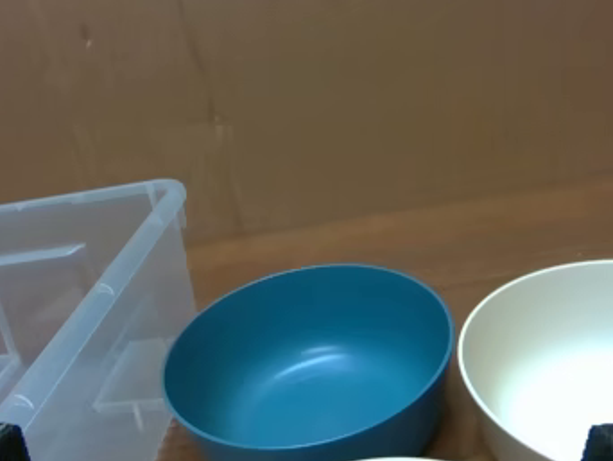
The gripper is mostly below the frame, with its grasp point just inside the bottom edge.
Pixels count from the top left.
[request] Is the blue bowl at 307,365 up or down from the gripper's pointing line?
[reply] down
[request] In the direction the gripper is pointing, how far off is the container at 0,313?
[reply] 0.33 metres
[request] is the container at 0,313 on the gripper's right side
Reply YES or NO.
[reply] NO
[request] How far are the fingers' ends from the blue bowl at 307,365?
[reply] 0.31 metres
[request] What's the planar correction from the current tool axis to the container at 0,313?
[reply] 0.24 metres left and 0.18 metres down
